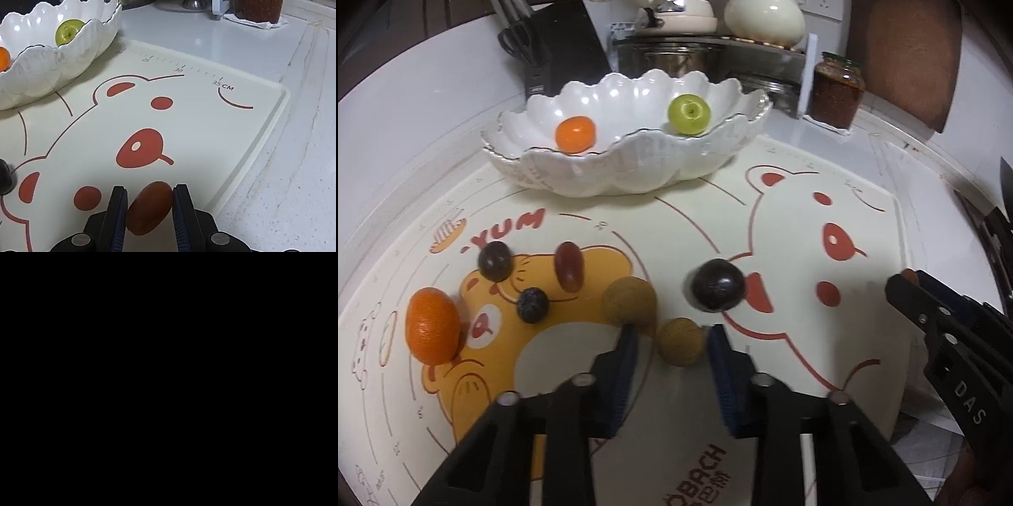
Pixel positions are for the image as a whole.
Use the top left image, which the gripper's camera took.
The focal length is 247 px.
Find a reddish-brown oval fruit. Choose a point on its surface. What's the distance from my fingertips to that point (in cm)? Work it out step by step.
Where the fingertips would meet: pixel (150, 195), depth ~ 12.9 cm
Reddish-brown oval fruit: pixel (148, 213), depth ~ 11.3 cm
Forward = object depth - fingertip depth = 11.3 - 12.9 = -1.6 cm
Right of the fingertips ~ -0.1 cm
Down from the fingertips ~ 0.4 cm
Total distance = sqrt(forward**2 + right**2 + down**2) = sqrt((-1.6)**2 + (-0.1)**2 + 0.4**2) = 1.7 cm
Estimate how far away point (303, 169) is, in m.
0.16
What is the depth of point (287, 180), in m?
0.15
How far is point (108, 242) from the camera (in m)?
0.07
